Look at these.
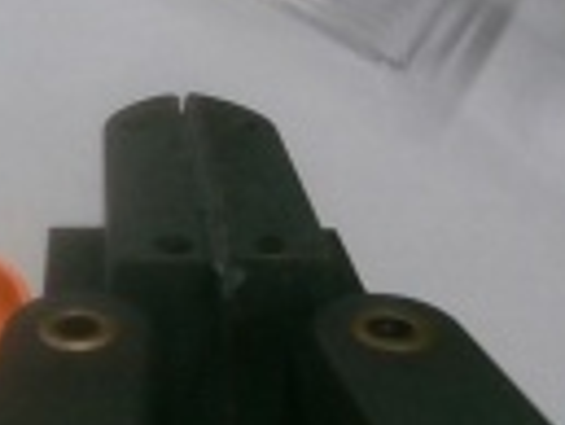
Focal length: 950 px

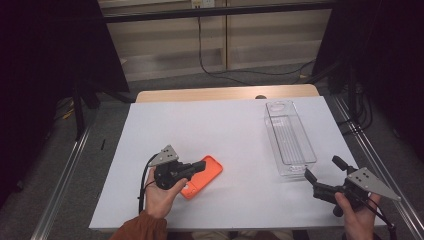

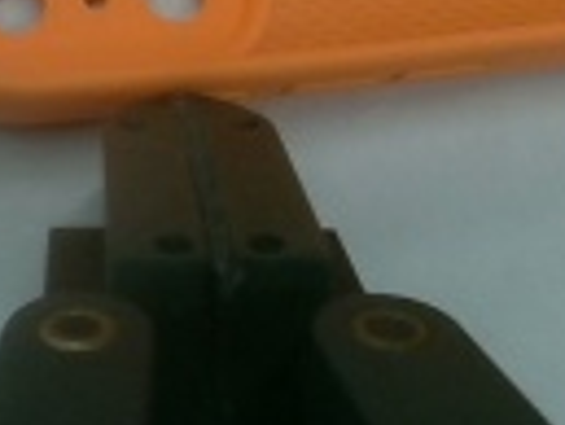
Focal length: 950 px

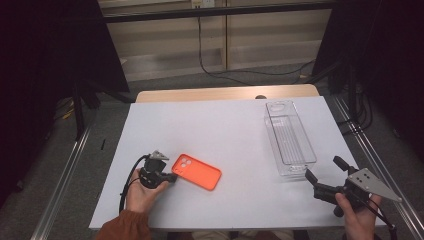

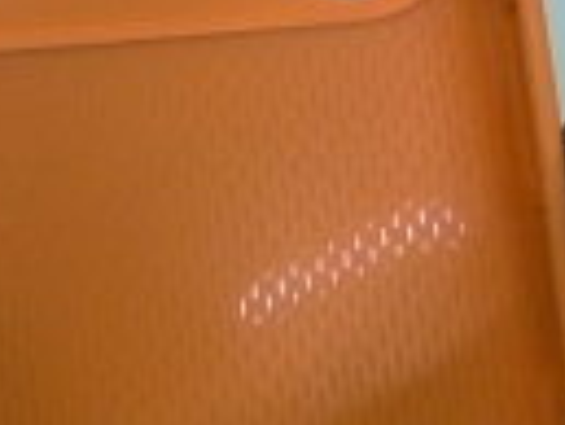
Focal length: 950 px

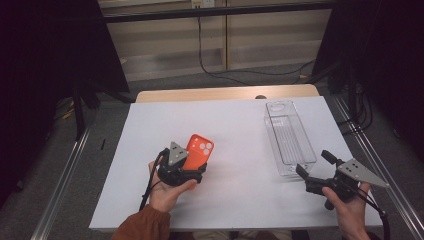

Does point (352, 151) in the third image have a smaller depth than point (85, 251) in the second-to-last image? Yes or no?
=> no
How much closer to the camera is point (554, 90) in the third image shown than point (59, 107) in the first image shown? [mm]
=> 130mm
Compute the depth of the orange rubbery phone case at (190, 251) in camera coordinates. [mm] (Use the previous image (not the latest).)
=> 89mm
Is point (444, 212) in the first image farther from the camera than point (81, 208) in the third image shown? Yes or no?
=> yes
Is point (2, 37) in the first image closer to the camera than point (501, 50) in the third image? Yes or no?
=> no
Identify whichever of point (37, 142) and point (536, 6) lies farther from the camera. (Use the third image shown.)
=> point (536, 6)
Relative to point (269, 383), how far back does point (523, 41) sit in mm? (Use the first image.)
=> 321mm
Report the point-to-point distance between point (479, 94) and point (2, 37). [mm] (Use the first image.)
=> 174mm
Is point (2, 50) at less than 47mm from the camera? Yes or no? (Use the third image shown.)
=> no
